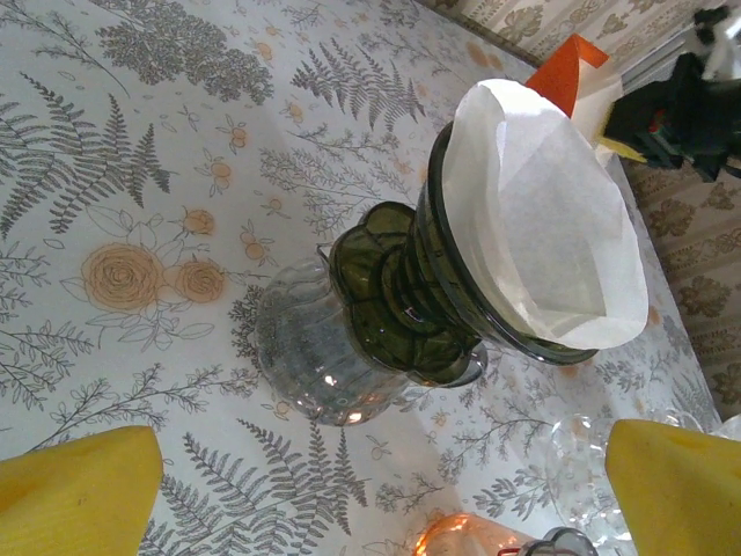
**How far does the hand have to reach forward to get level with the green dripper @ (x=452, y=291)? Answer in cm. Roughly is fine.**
Looking down the gripper's axis, the fingertips are behind the green dripper @ (x=452, y=291) by 7 centimeters.

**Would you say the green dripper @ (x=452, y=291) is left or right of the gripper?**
To center on the green dripper @ (x=452, y=291), the arm must translate right.

